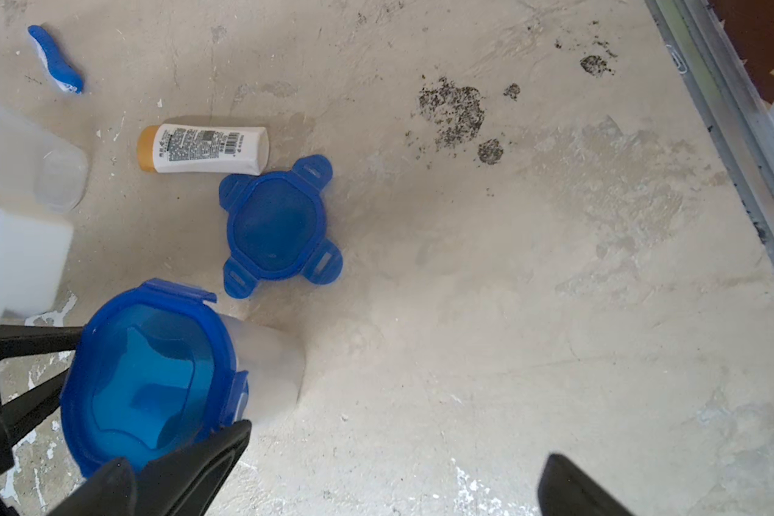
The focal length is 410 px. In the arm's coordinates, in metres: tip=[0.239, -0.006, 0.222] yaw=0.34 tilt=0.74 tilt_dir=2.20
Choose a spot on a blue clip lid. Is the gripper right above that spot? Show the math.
Blue clip lid: at (149, 382)
Going straight down, the gripper lands at: (409, 396)
Gap right in the image ≈ -0.103 m
Gap up in the image ≈ 0.015 m
Image right, in the arm's axes = (cos(yaw), sin(yaw)) = (cos(0.34), sin(0.34)) = (0.943, 0.333)
Image up, in the arm's axes = (-sin(yaw), cos(yaw)) = (-0.333, 0.943)
Move = gap right × image right + gap up × image up = -0.103 × (0.943, 0.333) + 0.015 × (-0.333, 0.943) = (-0.102, -0.020) m
Target = tip + move = (0.239, -0.006) + (-0.102, -0.020) = (0.137, -0.026) m
Distance to move = √((-0.102)² + (-0.020)²) = 0.104 m
Lined up (within 0.02 m)? 0.104 ≥ 0.02, so no
